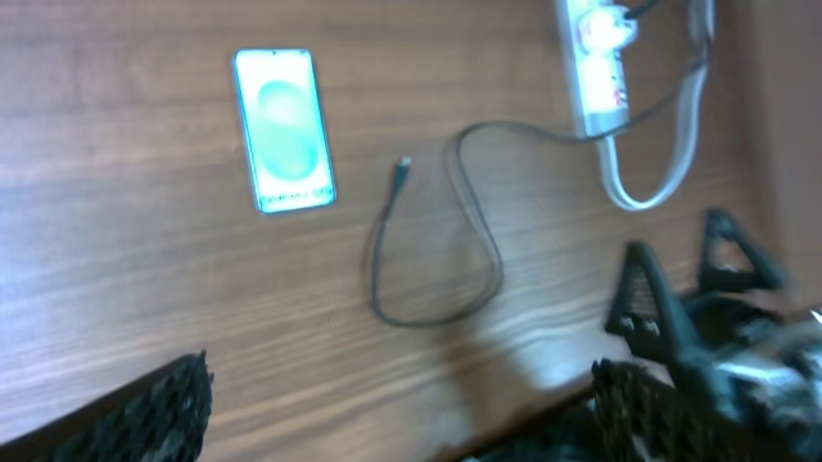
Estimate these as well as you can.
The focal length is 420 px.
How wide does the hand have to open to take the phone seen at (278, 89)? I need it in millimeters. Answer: 71 millimeters
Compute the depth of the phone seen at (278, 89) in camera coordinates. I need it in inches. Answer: 15.2 inches
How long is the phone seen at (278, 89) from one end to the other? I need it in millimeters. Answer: 149 millimeters
